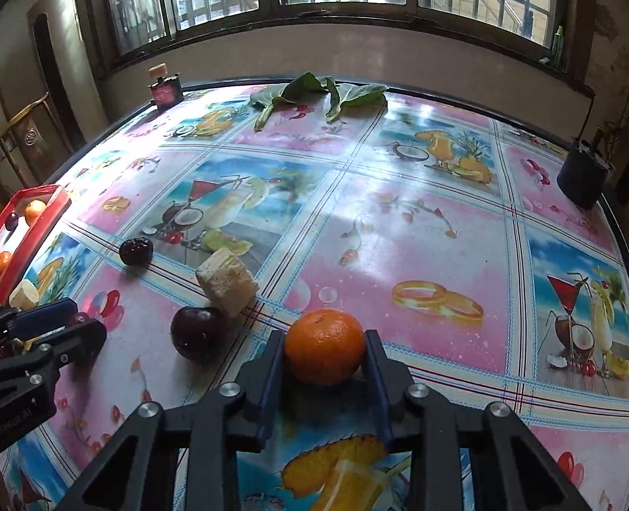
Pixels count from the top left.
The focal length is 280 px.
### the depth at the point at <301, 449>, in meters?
Approximately 0.096 meters

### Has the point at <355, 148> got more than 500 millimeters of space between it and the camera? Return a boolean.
False

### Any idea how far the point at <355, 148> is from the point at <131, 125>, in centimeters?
Approximately 43.9 centimeters

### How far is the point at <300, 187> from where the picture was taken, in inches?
Approximately 8.1 inches

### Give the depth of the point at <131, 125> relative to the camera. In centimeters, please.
Approximately 39.3 centimeters

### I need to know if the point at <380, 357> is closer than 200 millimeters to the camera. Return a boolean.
True

